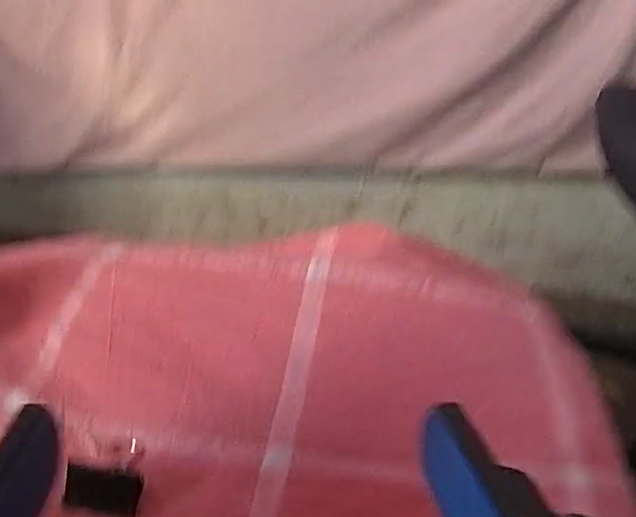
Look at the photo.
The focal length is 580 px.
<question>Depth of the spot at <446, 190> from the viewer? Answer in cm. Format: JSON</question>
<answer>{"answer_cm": 112.8}</answer>
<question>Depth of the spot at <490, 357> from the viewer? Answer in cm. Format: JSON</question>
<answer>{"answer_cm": 22.4}</answer>
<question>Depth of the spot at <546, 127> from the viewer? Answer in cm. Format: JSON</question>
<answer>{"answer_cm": 98.0}</answer>
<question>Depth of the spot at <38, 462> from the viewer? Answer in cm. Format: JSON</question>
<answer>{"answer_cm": 9.0}</answer>
